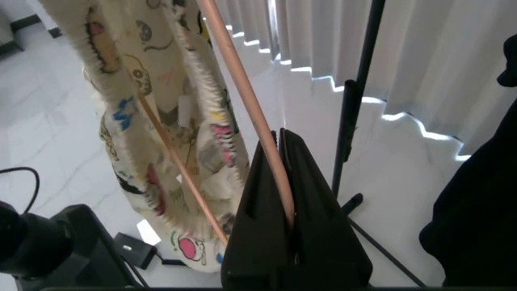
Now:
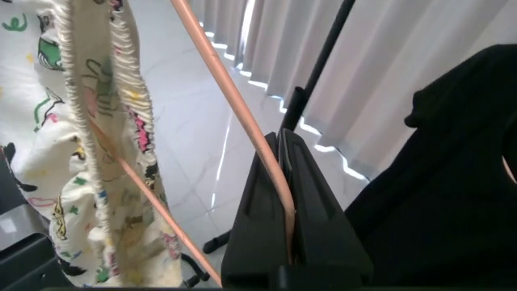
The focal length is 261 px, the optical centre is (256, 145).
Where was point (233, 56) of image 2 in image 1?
[268, 50]
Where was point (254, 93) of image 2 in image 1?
[300, 79]
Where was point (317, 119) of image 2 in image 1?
[377, 88]
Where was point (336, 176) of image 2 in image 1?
[416, 143]
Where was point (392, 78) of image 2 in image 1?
[459, 17]
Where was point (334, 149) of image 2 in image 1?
[405, 114]
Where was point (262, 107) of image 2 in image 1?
[314, 91]
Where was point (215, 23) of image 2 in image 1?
[241, 22]
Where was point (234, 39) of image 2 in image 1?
[265, 33]
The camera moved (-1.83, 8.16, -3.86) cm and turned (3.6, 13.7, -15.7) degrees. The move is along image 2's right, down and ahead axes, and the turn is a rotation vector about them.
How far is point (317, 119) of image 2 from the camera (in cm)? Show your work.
Match in image 1: (377, 88)
Lens distortion: small
Without the rotation = (377, 88) rotated by (-3.6, -13.7, 15.7) degrees = (315, 132)
Disparity in y = 132 - 119 = 13 px
Pixels from centre = 132 - 145 = -13 px
Depth = (focal length * move down - pixels from centre * move ahead) / disparity = (261 * 8.16 - (-13) * (-3.86)) / 13 = (2129.76 - 50.18) / 13 = 2079.58 / 13 = 160.0 cm
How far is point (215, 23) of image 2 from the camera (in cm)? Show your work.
Match in image 1: (241, 22)
Lens distortion: small
Without the rotation = (241, 22) rotated by (-3.6, -13.7, 15.7) degrees = (211, 30)
Disparity in y = 30 - 23 = 7 px, too small to triangulate
Estimated depth ≈ 196.3 cm
